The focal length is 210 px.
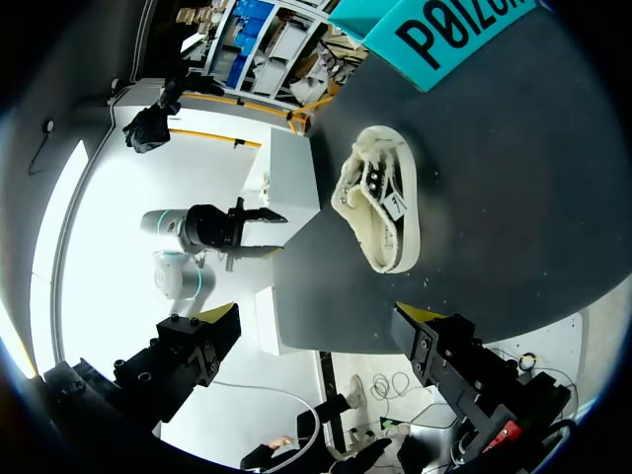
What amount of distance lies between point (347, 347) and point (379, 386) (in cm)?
112.8

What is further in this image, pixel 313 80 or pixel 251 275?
pixel 313 80

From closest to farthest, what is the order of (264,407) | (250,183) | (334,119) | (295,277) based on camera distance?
1. (334,119)
2. (295,277)
3. (250,183)
4. (264,407)

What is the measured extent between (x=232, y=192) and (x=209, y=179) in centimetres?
25.4

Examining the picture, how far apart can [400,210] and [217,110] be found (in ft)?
7.65

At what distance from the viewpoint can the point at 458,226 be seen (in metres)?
0.23

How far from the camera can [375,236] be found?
0.32m

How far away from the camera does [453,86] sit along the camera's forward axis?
21.9 cm

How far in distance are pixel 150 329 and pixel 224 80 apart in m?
2.79

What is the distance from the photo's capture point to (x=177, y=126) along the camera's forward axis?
158.3 centimetres

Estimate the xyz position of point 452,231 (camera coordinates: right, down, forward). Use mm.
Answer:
(185, -4, 242)

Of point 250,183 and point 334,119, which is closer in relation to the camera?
point 334,119

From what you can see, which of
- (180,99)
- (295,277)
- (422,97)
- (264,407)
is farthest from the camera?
(180,99)

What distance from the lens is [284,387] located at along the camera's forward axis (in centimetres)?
137.2

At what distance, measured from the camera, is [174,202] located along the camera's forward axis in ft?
4.76

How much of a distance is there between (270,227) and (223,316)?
0.53 m

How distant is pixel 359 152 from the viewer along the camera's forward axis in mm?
302

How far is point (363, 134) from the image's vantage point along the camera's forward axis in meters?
0.30

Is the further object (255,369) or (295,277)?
(255,369)

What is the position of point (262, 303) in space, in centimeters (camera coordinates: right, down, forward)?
(-39.4, 49.3, 140.0)

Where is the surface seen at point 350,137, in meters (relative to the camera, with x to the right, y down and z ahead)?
(0.079, -0.234, 0.462)

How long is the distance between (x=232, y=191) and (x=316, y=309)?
1.56 meters

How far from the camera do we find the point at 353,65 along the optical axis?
1.30 meters
